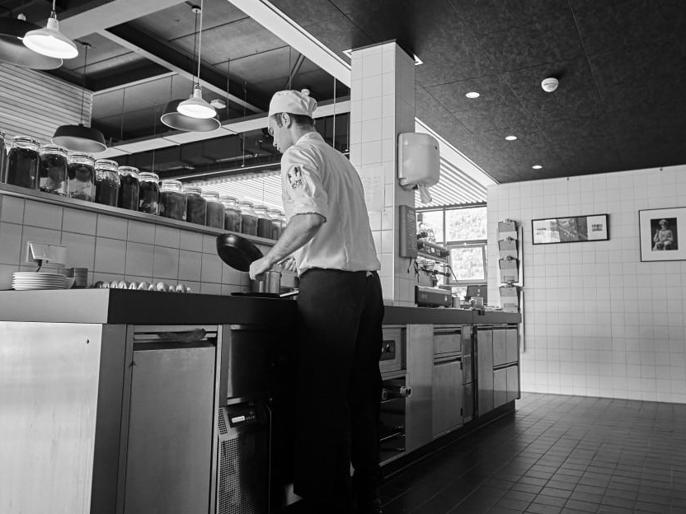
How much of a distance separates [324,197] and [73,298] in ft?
2.87

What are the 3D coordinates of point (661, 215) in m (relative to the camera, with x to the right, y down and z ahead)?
(3.85, -0.50, 6.70)

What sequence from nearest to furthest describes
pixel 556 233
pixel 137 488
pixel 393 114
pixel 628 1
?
1. pixel 137 488
2. pixel 628 1
3. pixel 393 114
4. pixel 556 233

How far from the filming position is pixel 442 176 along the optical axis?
8.37 m

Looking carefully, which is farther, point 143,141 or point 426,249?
point 143,141

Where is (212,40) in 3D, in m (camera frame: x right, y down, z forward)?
(-1.19, -1.99, 5.37)

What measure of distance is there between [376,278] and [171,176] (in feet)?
24.6

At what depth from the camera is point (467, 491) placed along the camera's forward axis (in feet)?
9.26

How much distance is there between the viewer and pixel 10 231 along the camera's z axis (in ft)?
7.53

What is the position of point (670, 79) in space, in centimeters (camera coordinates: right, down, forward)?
(258, -140, 438)

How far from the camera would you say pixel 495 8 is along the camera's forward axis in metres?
3.51

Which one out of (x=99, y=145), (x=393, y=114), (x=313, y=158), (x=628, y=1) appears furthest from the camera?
(x=99, y=145)

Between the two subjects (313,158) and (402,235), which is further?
(402,235)

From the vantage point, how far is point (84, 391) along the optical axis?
144cm

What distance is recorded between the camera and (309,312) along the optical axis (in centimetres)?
205

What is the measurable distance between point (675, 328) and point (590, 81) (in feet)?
11.9

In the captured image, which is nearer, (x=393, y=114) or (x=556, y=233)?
(x=393, y=114)

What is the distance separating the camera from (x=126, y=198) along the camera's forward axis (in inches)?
107

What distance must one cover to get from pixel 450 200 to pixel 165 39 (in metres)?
5.92

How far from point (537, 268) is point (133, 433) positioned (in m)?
6.67

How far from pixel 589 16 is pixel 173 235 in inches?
112

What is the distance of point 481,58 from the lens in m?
4.15

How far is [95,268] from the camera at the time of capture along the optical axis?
8.46 feet
